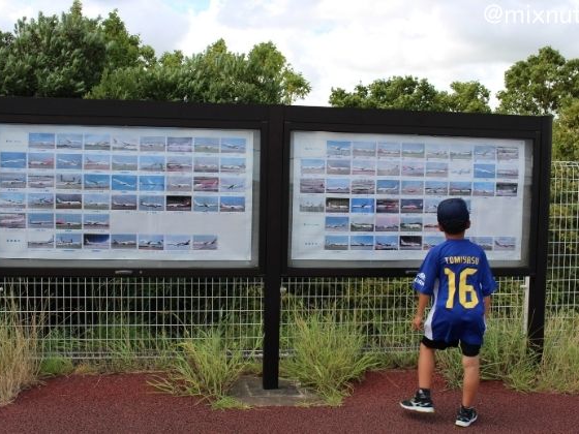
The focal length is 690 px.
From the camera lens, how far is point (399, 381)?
5.97 meters

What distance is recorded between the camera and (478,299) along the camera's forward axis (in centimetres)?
482

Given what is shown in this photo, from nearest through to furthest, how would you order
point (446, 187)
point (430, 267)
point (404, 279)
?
point (430, 267)
point (446, 187)
point (404, 279)

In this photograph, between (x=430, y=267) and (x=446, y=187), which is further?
(x=446, y=187)

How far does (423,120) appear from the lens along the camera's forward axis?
5.60 metres

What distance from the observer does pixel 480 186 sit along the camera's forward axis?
228 inches

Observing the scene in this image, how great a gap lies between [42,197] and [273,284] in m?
1.89

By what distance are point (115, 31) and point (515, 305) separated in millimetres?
20266

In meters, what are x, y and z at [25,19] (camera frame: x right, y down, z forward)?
(-3.76, -2.82, 9.84)

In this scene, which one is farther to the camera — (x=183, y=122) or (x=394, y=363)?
(x=394, y=363)

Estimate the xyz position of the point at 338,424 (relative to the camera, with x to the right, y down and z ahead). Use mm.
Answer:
(341, 1441, 4831)

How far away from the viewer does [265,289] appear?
5.46 meters

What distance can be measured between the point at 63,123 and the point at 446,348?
11.0 ft

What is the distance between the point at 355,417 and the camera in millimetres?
4965

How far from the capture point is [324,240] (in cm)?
555

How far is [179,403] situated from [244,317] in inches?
64.6

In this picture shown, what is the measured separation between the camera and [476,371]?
4.82 metres

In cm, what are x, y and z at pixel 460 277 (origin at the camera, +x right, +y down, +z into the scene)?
(118, 42, 480)

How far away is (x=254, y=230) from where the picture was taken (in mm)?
5478

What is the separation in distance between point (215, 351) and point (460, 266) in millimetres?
1987

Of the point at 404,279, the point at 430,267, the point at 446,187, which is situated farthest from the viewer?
the point at 404,279

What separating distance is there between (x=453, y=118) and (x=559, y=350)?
2219mm

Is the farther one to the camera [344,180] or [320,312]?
[320,312]
